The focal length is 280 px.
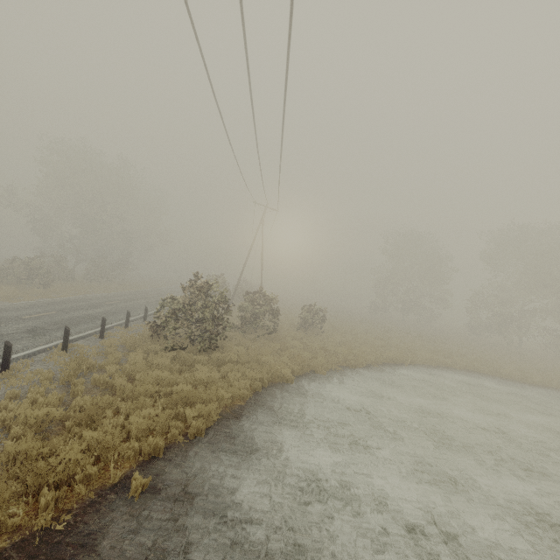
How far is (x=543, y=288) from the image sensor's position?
26.9 meters

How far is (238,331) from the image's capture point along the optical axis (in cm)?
1811

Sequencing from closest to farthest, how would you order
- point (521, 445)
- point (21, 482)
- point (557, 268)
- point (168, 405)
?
point (21, 482) → point (168, 405) → point (521, 445) → point (557, 268)

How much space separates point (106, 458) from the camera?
585 centimetres

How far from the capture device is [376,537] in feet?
17.2

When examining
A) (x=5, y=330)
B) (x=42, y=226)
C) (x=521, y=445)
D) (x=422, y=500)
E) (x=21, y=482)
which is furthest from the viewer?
(x=42, y=226)

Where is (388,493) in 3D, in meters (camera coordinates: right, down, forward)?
(2.49, 4.93, 6.45)

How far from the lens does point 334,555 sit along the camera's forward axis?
188 inches

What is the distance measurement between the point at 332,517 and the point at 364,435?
3.76m

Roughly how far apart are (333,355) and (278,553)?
12.2 metres

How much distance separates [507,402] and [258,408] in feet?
43.7

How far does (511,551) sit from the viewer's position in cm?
542

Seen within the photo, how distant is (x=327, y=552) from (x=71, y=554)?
397 cm

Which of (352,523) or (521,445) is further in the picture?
(521,445)

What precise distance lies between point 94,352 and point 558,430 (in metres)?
19.4

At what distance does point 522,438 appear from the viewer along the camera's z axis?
1040 cm

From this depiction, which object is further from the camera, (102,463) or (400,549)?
(102,463)

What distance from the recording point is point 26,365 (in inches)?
363

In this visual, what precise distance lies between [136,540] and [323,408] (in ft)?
23.1

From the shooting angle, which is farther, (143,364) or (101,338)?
(101,338)

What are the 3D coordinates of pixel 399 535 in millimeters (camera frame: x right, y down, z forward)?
(2299, 4911, 5391)
